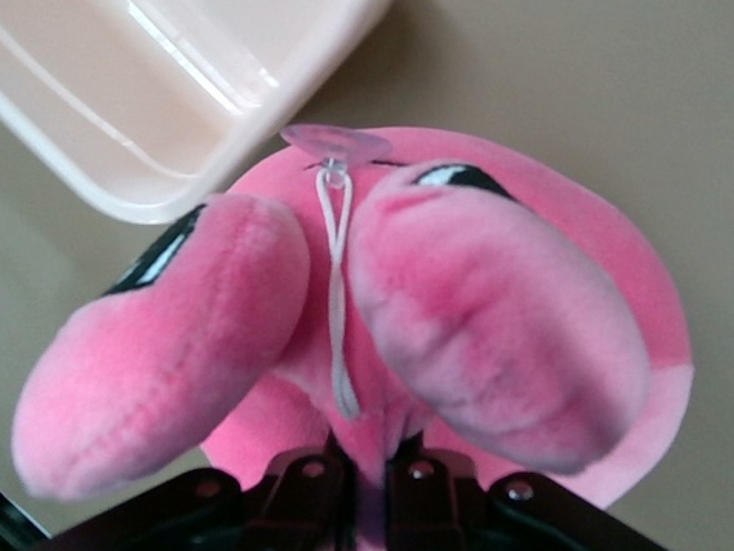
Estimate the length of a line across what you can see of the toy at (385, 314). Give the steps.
Actual size ≈ 15.0 cm
Endpoints: (79, 310), (684, 319)
Apparent size = √((684 - 79)² + (319 - 310)²) = 605 px
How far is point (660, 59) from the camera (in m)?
0.39
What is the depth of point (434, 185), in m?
0.14
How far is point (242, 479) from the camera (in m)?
0.14
